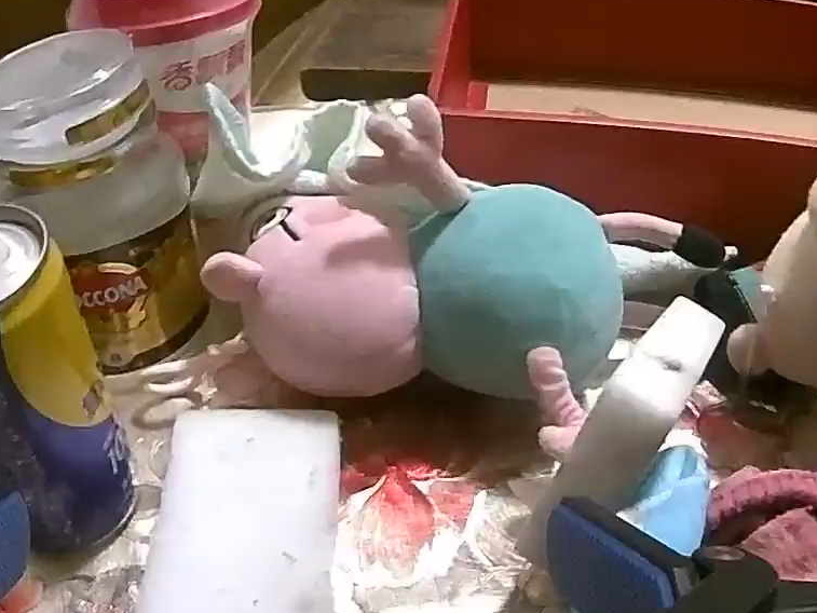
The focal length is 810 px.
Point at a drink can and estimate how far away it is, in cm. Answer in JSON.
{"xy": [15, 378], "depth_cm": 20.9}
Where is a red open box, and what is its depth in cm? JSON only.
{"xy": [705, 106], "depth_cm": 43.7}
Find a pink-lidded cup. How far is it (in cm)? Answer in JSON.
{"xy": [176, 30], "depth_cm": 29.4}
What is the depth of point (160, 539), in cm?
24.6
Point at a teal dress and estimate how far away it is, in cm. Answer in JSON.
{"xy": [520, 287], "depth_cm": 25.3}
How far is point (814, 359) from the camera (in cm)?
23.9
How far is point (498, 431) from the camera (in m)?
0.29
